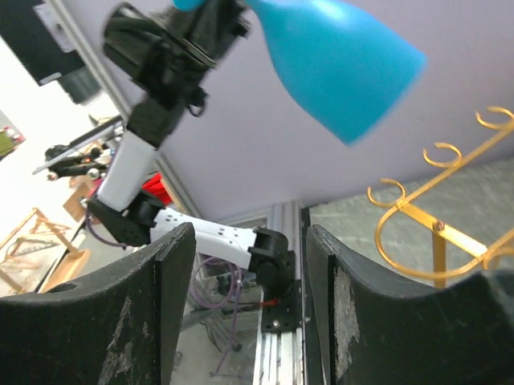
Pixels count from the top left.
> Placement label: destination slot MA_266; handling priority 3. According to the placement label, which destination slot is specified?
The specified destination slot is MA_266.
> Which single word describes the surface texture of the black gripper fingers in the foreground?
Ribbed
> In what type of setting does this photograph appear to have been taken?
An indoor robotics workspace
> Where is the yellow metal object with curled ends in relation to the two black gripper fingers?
The yellow metal object is to the right of the two black gripper fingers.
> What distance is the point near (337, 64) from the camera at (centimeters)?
19.5 centimetres
